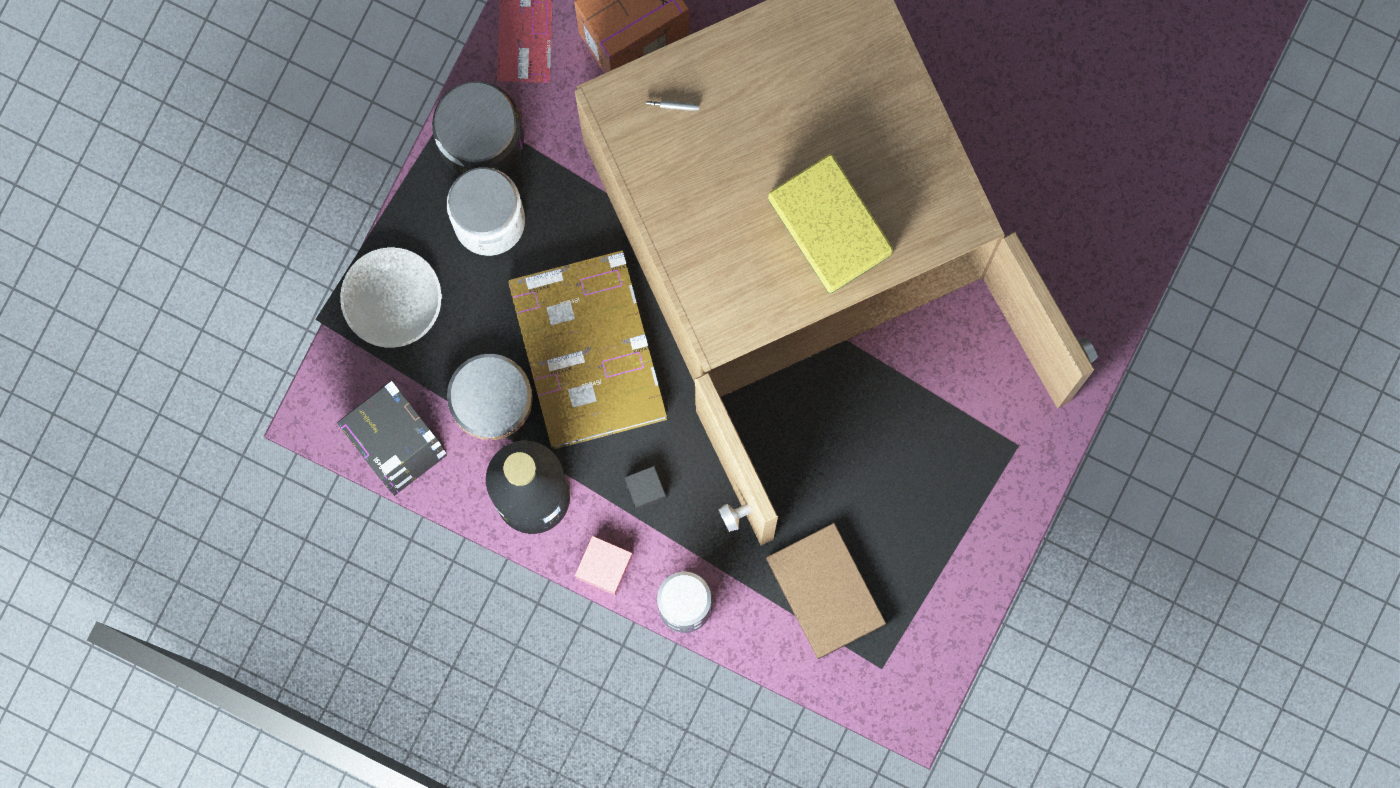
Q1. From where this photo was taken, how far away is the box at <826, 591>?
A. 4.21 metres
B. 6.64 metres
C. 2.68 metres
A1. A. 4.21 metres

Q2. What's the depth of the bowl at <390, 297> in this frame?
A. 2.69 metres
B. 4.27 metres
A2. B. 4.27 metres

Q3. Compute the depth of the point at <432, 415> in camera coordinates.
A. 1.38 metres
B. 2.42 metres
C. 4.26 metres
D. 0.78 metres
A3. C. 4.26 metres

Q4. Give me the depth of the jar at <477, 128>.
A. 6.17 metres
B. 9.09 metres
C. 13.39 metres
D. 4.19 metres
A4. D. 4.19 metres

